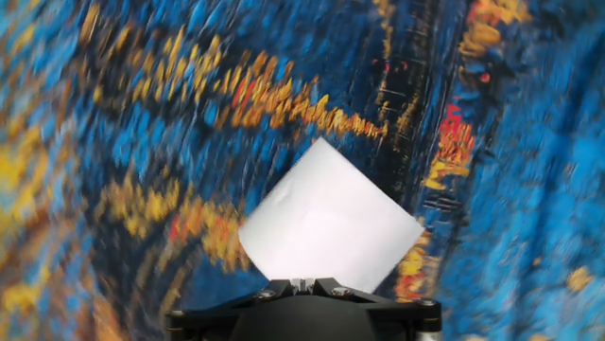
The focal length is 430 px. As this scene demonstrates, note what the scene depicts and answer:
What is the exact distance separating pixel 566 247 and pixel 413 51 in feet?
0.810

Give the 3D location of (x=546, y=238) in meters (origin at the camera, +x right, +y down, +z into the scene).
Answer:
(0.238, 0.061, 0.425)

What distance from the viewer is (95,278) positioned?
1.411ft

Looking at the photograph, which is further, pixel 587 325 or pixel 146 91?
pixel 587 325

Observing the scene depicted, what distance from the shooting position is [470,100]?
16.14 inches

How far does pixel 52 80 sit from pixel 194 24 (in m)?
0.146

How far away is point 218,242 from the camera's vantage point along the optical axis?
42.5 centimetres

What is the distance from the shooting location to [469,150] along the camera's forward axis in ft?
1.362

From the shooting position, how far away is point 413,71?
1.333 ft

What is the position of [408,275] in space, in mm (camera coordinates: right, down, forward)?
(103, 99, 430)

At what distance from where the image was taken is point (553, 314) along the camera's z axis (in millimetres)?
435

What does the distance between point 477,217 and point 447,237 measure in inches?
1.38

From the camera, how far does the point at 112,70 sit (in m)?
0.407

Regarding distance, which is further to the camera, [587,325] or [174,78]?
[587,325]

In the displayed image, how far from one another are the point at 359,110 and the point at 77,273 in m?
0.323

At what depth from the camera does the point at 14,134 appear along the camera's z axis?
413 millimetres

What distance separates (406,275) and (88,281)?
0.320 meters

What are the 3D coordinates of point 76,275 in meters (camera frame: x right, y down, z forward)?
(-0.231, 0.098, 0.429)

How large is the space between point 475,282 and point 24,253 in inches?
17.80

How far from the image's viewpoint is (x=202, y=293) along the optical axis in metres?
0.432
